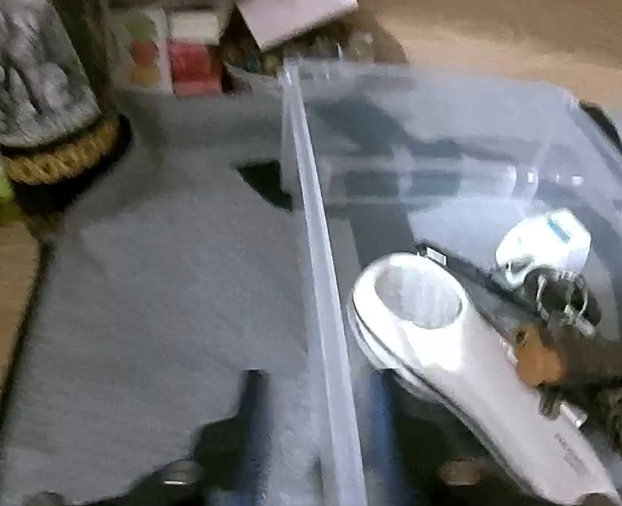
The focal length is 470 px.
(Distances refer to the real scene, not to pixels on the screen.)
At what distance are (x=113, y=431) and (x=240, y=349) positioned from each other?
6.4 centimetres

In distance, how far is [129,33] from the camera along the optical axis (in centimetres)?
23.2

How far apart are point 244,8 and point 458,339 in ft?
0.770

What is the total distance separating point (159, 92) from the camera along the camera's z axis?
0.263 metres

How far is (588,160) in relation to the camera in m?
0.217

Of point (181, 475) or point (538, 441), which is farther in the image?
point (538, 441)

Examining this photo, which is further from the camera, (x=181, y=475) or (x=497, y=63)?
(x=497, y=63)

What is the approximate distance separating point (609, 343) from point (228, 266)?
17.6 cm

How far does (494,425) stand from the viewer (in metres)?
0.145

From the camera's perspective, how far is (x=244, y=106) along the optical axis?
268 mm

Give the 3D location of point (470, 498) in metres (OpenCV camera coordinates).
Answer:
(0.029, 0.044, 0.073)

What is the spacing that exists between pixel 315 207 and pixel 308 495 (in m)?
0.100

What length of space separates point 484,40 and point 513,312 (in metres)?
0.283

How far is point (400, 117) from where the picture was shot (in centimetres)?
23.6

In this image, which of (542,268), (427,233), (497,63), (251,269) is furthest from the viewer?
(497,63)

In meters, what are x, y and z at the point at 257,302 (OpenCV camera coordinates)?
(-0.024, 0.022, 0.208)

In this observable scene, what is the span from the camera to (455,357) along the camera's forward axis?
0.506 feet

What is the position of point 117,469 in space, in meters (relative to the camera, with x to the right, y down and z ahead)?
(-0.073, 0.080, 0.151)

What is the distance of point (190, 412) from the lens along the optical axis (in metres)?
0.170

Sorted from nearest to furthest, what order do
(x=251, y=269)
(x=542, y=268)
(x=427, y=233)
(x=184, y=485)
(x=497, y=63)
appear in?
(x=184, y=485) < (x=542, y=268) < (x=251, y=269) < (x=427, y=233) < (x=497, y=63)

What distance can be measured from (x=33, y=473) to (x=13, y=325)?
8.6 cm

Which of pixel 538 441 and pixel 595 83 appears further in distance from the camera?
pixel 595 83

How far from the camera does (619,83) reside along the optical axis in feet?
1.304
